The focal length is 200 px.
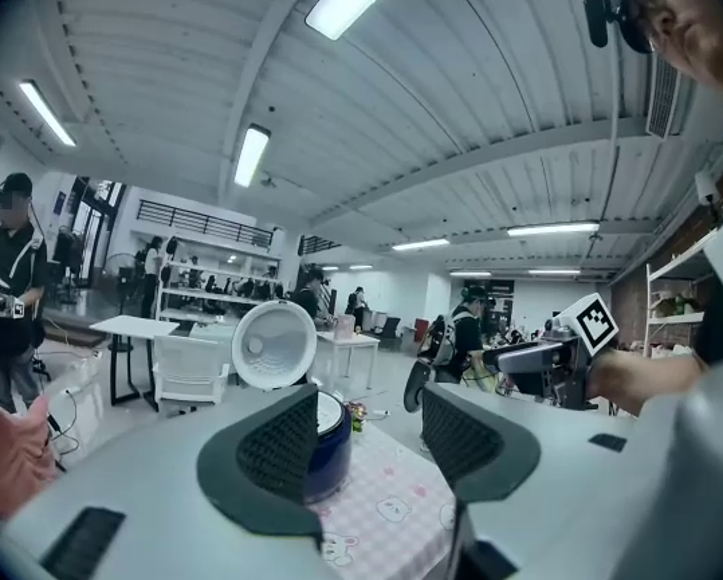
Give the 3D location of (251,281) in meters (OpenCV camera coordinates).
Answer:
(-1.825, -0.140, 3.160)

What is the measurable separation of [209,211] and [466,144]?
4514 millimetres

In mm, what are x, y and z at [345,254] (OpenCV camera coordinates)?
(-379, -832, 4700)

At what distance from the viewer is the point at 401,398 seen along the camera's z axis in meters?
2.656

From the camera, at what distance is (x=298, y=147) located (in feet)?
6.433

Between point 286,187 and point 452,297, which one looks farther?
point 452,297

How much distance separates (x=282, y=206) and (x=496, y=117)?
3.571 metres

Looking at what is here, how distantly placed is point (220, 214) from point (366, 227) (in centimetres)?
305.0

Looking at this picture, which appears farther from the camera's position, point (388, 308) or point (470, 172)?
point (388, 308)

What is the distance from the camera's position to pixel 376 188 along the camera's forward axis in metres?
2.680

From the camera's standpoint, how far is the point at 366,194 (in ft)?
9.261

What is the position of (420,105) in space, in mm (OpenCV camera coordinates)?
(466, -1496, 1262)

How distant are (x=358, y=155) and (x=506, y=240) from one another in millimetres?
3111

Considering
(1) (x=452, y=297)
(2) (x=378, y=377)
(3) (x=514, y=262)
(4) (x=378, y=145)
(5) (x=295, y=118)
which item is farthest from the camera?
(1) (x=452, y=297)

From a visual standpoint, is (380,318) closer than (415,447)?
No

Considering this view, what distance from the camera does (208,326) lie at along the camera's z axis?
2.190 meters

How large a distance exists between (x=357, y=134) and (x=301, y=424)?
2.293 meters

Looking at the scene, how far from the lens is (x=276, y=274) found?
3780 mm

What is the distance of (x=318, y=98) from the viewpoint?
130.9 cm

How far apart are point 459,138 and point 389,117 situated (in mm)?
683

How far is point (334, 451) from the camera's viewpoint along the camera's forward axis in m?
0.375

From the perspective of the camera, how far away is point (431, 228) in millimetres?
3673

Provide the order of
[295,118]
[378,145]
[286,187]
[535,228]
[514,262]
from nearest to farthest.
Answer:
1. [295,118]
2. [378,145]
3. [535,228]
4. [286,187]
5. [514,262]
